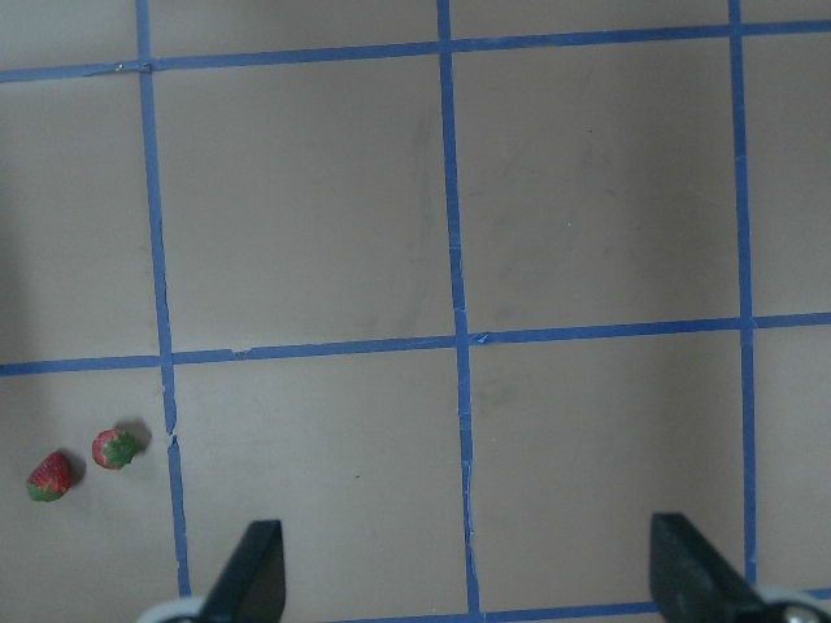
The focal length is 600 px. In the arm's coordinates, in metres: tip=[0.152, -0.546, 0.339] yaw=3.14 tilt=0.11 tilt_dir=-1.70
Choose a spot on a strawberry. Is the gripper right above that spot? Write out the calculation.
Strawberry: pixel (49, 480)
Spot straight below the gripper: (431, 386)
Offset right in the picture ≈ -0.303 m
Offset up in the picture ≈ -0.065 m
Picture right, in the arm's axes = (cos(yaw), sin(yaw)) = (cos(3.14), sin(3.14)) = (-1.000, 0.002)
Picture up, in the arm's axes = (-sin(yaw), cos(yaw)) = (-0.002, -1.000)
Move = offset right × picture right + offset up × picture up = -0.303 × (-1.000, 0.002) + (-0.065) × (-0.002, -1.000) = (0.303, 0.064) m
Target = tip + move = (0.152, -0.546) + (0.303, 0.064) = (0.455, -0.482) m
Distance to move = √(0.303² + 0.064²) = 0.310 m
Lined up (within 0.02 m)? 0.310 ≥ 0.02, so no
